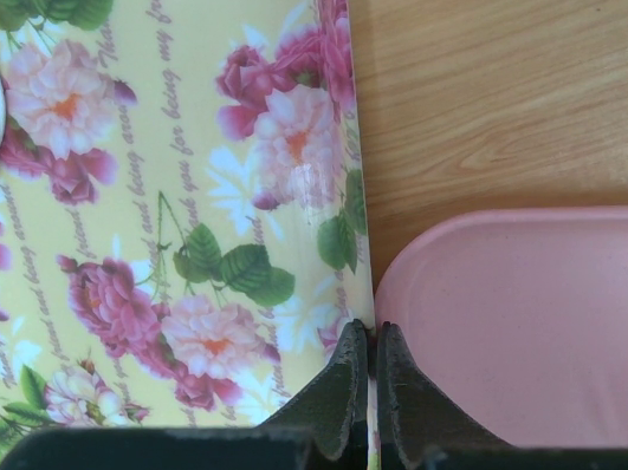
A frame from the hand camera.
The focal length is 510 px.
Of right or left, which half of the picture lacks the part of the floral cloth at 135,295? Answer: right
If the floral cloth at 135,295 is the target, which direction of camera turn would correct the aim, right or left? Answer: left
